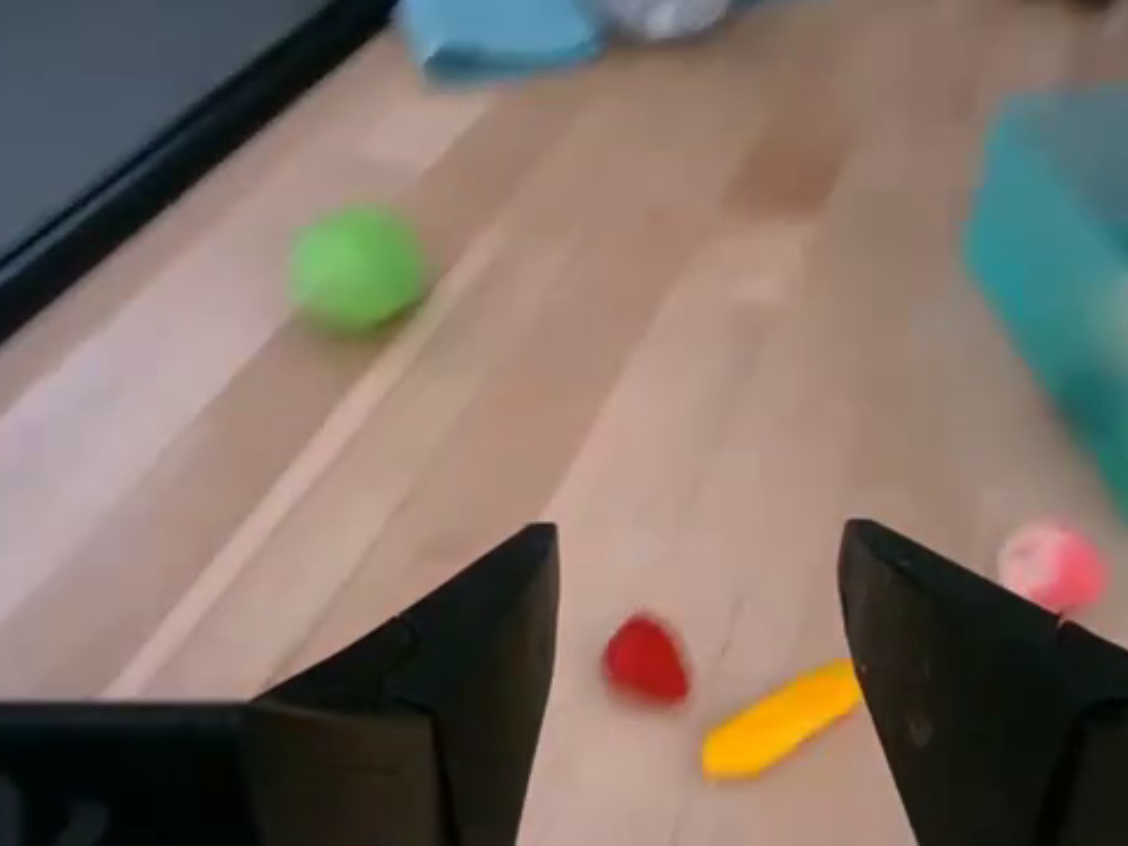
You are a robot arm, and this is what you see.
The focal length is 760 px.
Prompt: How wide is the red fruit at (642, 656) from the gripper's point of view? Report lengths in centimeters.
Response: 2.5

